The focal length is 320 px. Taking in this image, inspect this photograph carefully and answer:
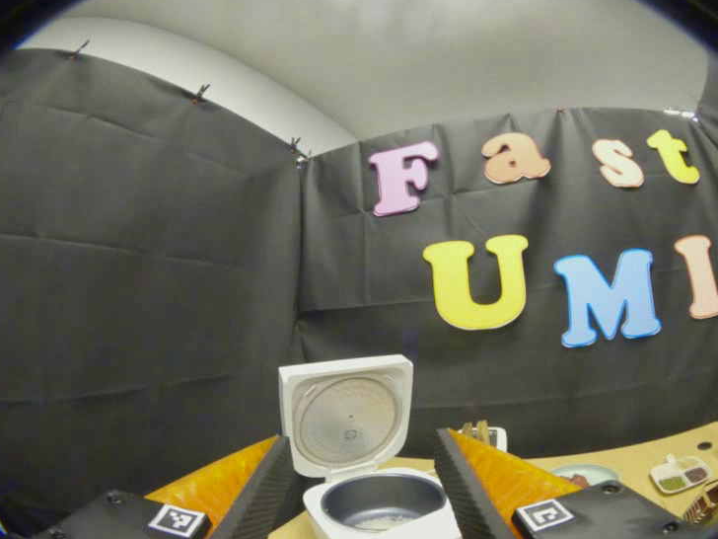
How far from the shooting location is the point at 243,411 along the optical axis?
0.889 metres

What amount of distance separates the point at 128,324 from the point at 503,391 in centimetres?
111.2

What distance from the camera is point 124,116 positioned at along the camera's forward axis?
2.334 ft

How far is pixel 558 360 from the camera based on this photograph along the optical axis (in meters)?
0.784

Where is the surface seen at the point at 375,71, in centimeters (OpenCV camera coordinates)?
(14.0, -194.5, 221.0)

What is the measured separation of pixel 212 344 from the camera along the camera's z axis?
2.893 feet

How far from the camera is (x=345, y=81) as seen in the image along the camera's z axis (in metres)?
2.367

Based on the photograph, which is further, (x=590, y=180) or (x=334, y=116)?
(x=334, y=116)

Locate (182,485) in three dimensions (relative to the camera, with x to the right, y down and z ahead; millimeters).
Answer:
(-65, 87, 75)

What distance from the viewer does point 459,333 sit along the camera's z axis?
0.957m

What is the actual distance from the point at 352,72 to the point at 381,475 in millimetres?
2995

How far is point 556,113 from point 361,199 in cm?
98.0

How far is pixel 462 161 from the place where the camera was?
44.59 inches

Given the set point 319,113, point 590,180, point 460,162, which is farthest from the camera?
point 319,113

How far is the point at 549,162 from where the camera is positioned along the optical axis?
95.8 cm

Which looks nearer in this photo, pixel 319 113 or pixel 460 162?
pixel 460 162

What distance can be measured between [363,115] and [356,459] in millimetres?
3181

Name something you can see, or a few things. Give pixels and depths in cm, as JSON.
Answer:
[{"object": "rice cooker", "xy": [387, 522], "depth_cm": 44.7}]
